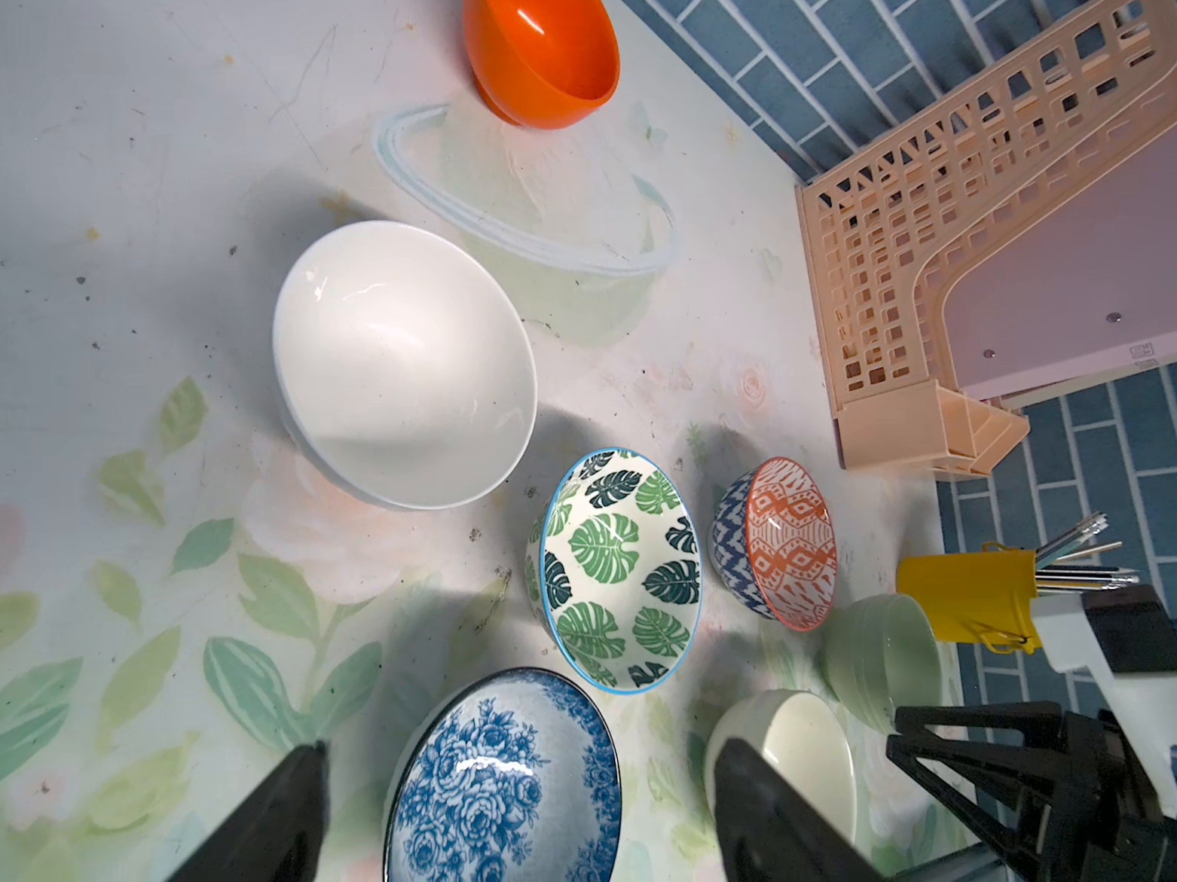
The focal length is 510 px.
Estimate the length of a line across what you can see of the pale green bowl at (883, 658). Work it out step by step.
True size ≈ 10.6 cm
Opposite edges: (830, 686), (934, 638)
Apparent size = √((934 - 830)² + (686 - 638)²) = 115 px
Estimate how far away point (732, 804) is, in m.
0.08
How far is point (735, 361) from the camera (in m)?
0.47
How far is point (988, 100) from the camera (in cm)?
52.1
